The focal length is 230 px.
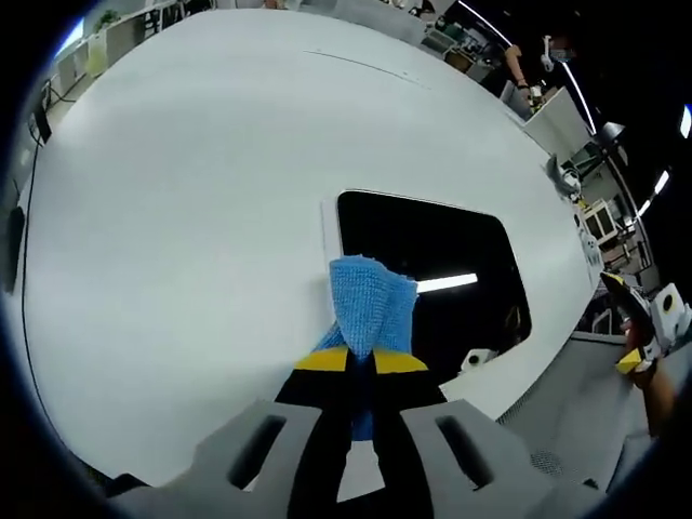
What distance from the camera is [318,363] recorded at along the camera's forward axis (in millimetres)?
97

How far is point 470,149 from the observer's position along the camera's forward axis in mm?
339

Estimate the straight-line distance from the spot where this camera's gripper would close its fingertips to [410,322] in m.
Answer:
0.041

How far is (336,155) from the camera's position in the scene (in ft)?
0.667

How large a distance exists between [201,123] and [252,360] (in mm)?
220

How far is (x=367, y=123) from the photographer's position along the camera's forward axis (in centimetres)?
24.6

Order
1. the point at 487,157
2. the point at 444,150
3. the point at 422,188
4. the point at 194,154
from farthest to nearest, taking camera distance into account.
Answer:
the point at 487,157, the point at 444,150, the point at 422,188, the point at 194,154

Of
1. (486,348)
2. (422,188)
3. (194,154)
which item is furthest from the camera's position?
(422,188)

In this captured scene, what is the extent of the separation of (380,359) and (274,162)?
0.168m

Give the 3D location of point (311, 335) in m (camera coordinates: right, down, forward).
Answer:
(-0.027, 0.050, 0.135)

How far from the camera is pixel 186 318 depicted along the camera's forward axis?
108mm

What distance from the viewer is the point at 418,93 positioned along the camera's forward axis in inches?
14.67

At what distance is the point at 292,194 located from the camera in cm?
16.9

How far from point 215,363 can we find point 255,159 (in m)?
0.158

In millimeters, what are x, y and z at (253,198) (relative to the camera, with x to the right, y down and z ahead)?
(-76, -43, 155)

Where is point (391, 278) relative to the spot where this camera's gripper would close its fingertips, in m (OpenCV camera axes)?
(0.024, -0.037, 0.011)

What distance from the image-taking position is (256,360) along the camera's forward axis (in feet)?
0.382

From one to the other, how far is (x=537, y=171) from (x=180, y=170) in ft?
3.000

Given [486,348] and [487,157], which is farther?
[487,157]

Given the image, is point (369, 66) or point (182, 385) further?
point (369, 66)

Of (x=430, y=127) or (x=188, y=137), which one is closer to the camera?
(x=188, y=137)

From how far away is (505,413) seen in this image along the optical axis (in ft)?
0.541

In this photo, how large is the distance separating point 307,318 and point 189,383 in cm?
8.9

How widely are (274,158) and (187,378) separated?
0.179m

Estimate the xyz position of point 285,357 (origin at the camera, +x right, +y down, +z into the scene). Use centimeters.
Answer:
(-4.2, 6.1, 12.4)

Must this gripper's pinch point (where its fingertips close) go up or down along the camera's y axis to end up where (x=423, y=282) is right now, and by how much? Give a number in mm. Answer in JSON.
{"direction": "up", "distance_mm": 29}

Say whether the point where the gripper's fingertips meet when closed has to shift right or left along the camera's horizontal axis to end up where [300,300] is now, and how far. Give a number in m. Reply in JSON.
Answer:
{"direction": "left", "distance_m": 0.033}
